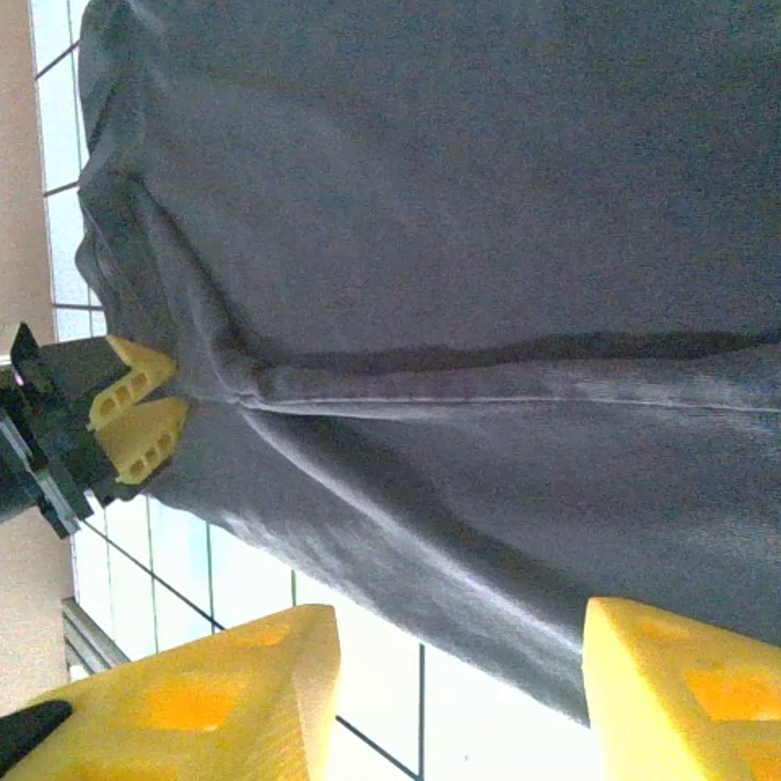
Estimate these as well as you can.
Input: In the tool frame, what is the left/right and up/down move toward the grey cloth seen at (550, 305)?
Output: 3.1 cm right, 0.6 cm up
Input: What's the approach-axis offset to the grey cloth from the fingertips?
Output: about 13.3 cm
